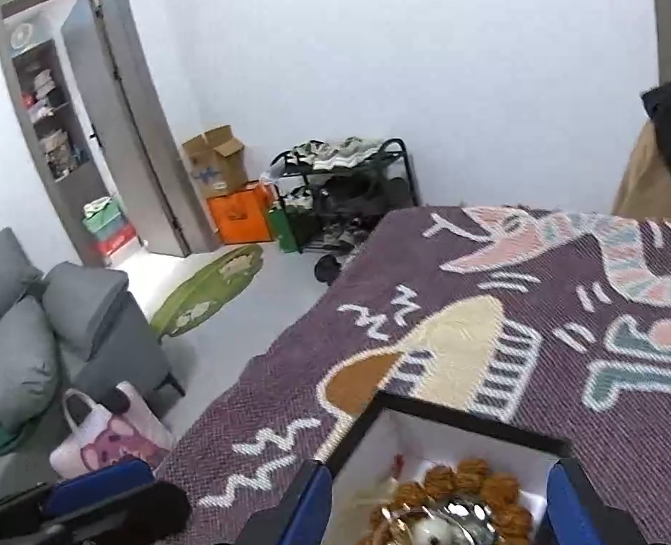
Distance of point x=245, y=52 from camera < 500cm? yes
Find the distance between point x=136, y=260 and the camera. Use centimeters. 323.6cm
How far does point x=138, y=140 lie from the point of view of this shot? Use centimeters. 251.0cm
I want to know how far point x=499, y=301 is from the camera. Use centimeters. 34.3cm
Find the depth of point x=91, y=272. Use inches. 59.5in
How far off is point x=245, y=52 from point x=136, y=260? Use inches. 73.4in
